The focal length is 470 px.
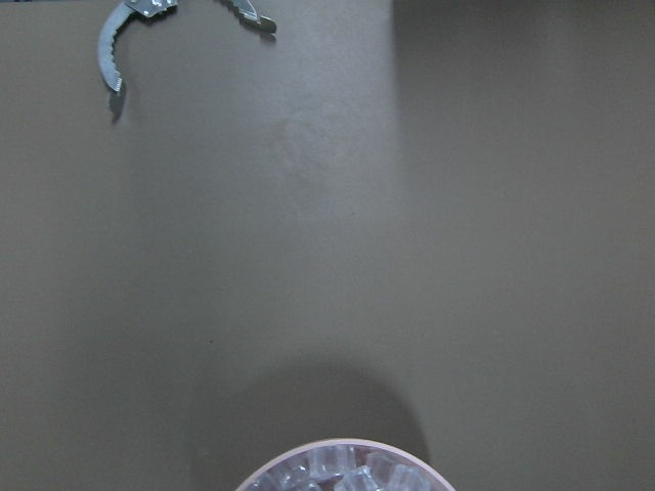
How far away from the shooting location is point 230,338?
0.417 meters

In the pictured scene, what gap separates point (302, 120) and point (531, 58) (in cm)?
24.3

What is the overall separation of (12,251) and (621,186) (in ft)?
1.878

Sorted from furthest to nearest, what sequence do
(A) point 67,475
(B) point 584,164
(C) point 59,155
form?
(B) point 584,164, (C) point 59,155, (A) point 67,475

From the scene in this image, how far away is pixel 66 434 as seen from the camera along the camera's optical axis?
1.299ft

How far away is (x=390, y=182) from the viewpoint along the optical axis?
0.450 metres

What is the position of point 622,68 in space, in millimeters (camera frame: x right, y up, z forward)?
(303, 181, 485)

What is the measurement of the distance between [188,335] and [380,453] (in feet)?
0.622

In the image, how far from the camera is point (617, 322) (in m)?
0.440

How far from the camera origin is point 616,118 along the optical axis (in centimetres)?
47.5

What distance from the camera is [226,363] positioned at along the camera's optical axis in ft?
1.356

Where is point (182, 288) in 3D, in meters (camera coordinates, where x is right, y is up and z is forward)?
(-0.130, -0.040, 0.422)

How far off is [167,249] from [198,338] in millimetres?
85

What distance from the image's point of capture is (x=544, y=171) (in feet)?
1.512

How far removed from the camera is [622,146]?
0.470 m

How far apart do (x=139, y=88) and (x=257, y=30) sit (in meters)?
0.128

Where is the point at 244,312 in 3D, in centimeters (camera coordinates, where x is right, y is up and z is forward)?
(-7.5, -6.1, 42.1)

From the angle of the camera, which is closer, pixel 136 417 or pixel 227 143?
pixel 136 417

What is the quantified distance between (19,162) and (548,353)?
51.3 cm

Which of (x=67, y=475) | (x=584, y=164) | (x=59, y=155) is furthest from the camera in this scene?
(x=584, y=164)

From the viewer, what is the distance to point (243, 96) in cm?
45.5

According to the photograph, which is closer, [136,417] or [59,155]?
[136,417]

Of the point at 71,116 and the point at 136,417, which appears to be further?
the point at 71,116
